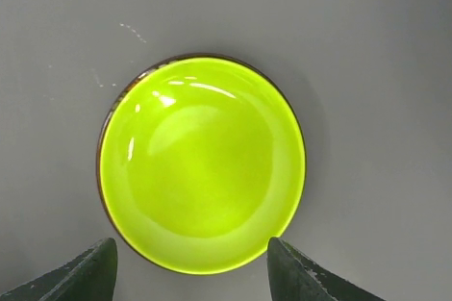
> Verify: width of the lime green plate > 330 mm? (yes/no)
No.
